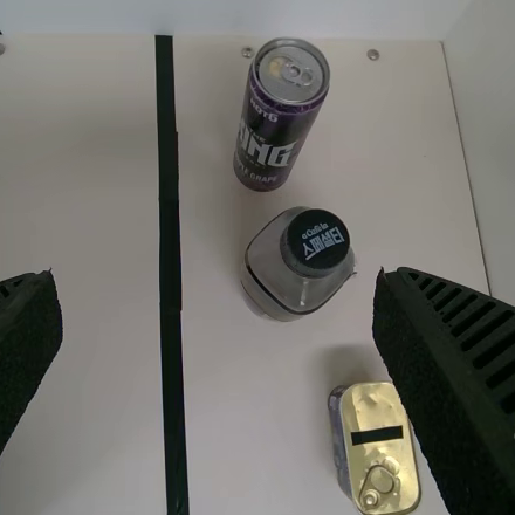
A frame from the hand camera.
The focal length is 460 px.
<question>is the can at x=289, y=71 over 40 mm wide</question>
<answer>Yes</answer>
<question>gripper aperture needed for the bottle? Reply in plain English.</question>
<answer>64 mm, roughly.</answer>
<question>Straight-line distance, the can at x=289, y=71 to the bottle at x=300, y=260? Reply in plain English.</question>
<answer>Roughly 137 mm in a straight line.</answer>
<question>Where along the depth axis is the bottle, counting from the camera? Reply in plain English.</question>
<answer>Its depth is about 268 mm.</answer>
